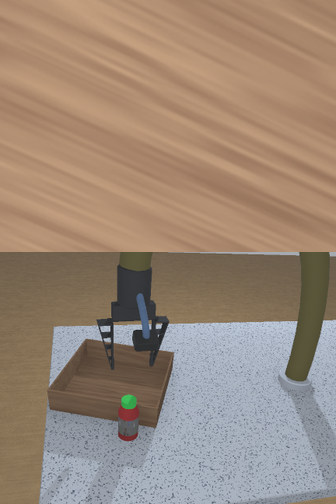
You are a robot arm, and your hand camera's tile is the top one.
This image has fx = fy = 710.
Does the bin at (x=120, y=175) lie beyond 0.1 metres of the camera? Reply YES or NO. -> YES.
